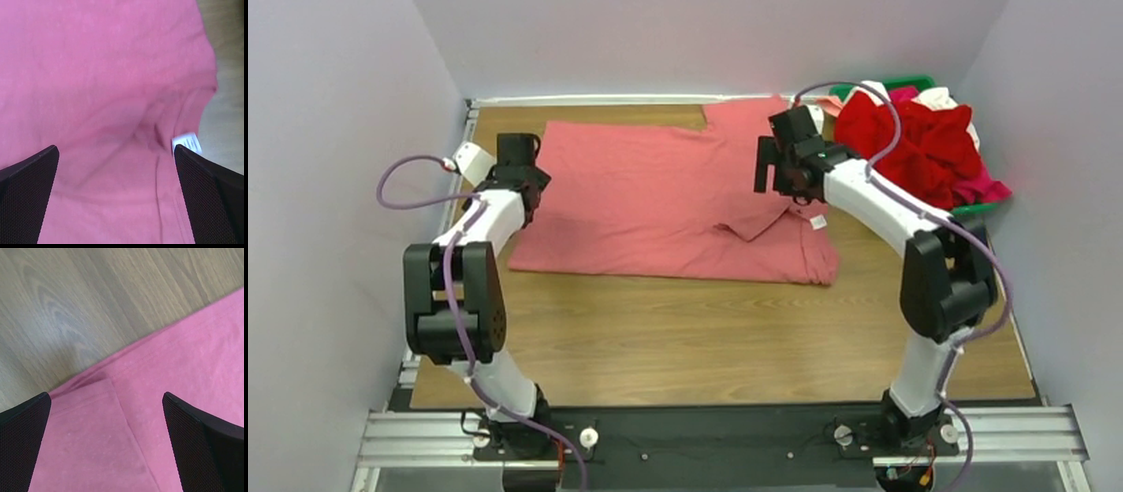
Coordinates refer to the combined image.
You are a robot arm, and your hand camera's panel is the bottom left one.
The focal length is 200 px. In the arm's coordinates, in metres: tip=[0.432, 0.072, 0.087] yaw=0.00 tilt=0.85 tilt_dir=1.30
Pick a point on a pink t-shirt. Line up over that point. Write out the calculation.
Pink t-shirt: pixel (102, 451)
Going straight down, the gripper lands at: (89, 385)
Gap right in the picture ≈ 0.014 m
Gap up in the picture ≈ -0.076 m
Picture right, in the arm's axes = (cos(yaw), sin(yaw)) = (cos(0.00), sin(0.00)) = (1.000, 0.000)
Picture up, in the arm's axes = (-sin(yaw), cos(yaw)) = (0.000, 1.000)
Move = gap right × picture right + gap up × picture up = 0.014 × (1.000, 0.000) + (-0.076) × (0.000, 1.000) = (0.014, -0.076) m
New position = tip + move = (0.432, 0.072) + (0.014, -0.076) = (0.446, -0.004) m
Length of the move = √(0.014² + (-0.076)²) = 0.077 m
Lined up before moving (within 0.02 m)? 0.077 ≥ 0.02, so no
